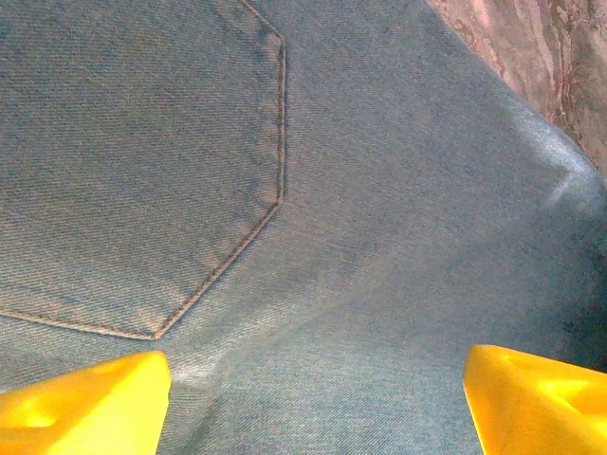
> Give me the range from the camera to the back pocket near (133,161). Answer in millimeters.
160 millimetres
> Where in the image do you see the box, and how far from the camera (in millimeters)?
This photo doesn't show any box.
